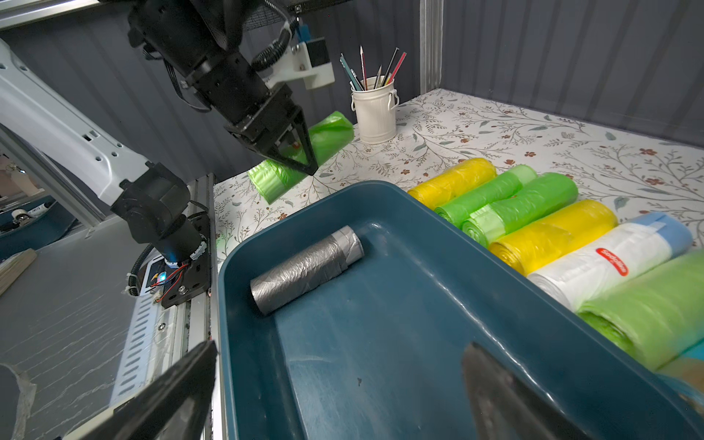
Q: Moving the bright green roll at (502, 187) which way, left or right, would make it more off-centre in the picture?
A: right
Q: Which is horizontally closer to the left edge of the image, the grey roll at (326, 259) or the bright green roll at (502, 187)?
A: the grey roll
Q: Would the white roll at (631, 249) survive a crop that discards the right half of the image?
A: no
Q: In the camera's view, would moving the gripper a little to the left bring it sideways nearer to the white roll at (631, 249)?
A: no
